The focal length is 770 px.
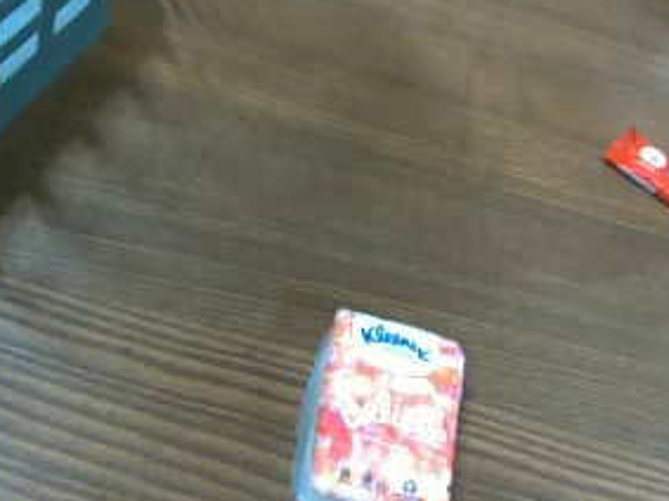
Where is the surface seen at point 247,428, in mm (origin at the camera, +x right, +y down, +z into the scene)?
(-33, 67, 292)

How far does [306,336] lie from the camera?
0.318 m

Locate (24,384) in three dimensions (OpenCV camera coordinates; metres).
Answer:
(-0.111, 0.048, 0.280)

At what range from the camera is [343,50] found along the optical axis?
41.2 centimetres

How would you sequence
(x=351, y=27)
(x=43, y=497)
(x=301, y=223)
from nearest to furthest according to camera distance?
1. (x=43, y=497)
2. (x=301, y=223)
3. (x=351, y=27)

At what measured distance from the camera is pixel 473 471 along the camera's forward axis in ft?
1.003

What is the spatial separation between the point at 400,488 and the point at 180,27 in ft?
0.832

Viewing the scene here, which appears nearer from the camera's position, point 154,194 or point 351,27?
point 154,194

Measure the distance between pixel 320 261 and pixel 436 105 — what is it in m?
0.124

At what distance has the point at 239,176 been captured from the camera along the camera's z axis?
35.2 cm

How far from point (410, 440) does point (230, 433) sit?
0.067 metres

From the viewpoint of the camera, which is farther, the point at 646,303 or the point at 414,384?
the point at 646,303

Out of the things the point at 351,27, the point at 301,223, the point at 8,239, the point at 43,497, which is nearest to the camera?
the point at 43,497

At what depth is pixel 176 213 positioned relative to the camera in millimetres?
333

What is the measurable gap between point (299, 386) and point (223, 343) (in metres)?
0.034

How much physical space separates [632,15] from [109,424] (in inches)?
16.41

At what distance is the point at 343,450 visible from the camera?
0.267 m

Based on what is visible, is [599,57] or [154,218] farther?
[599,57]

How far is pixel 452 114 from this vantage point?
0.407 m

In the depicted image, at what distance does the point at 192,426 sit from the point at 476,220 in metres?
0.169

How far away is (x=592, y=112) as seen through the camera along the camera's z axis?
17.21 inches

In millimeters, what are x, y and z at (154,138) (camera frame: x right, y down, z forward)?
(-82, -51, 351)

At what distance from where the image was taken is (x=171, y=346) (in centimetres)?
30.2
